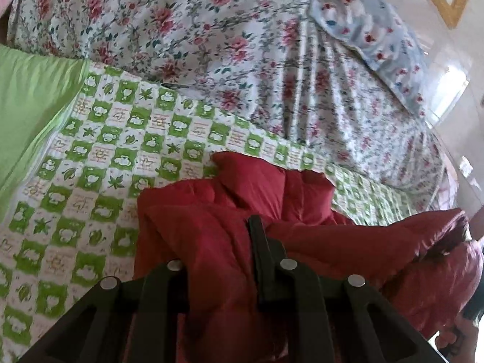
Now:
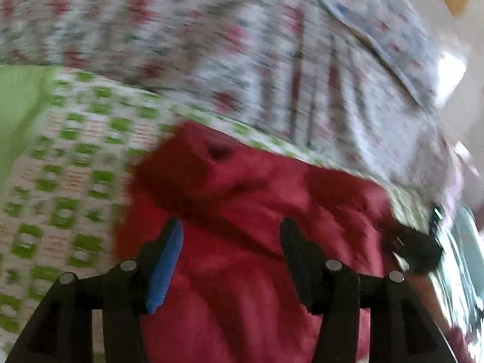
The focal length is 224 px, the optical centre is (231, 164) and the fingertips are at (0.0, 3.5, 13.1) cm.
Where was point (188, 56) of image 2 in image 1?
[200, 60]
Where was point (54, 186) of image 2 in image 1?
[82, 158]
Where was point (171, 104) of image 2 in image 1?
[184, 98]
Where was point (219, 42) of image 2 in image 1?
[226, 50]
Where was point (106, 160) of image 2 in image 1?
[127, 140]
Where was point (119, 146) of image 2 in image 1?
[138, 129]
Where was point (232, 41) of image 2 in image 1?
[236, 50]
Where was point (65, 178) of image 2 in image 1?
[92, 151]
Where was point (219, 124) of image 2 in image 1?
[222, 118]
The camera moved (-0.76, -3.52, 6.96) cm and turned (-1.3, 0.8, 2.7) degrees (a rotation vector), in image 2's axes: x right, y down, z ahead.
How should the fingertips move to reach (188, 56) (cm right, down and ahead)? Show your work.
In image 1: (200, 60)
Lens distortion: too large to triangulate
Estimated depth ≈ 30.3 cm
Right of the camera ≈ -6.3 cm
Down from the camera ≈ -16.1 cm
From the fingertips = (right, down, depth) - fingertips = (-6.3, -16.1, 30.3) - (0.0, 3.5, 13.1) = (-6.3, -19.6, 17.2) cm
Between the fingers? no
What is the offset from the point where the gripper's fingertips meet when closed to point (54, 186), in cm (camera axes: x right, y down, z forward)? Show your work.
In image 1: (82, 158)
Lens distortion: too large to triangulate
Estimated depth ≈ 22.9 cm
Right of the camera ≈ -23.7 cm
Down from the camera ≈ 3.0 cm
From the fingertips = (right, down, depth) - fingertips = (-23.7, 3.0, 22.9) - (0.0, 3.5, 13.1) = (-23.7, -0.5, 9.8) cm
Between the fingers? no
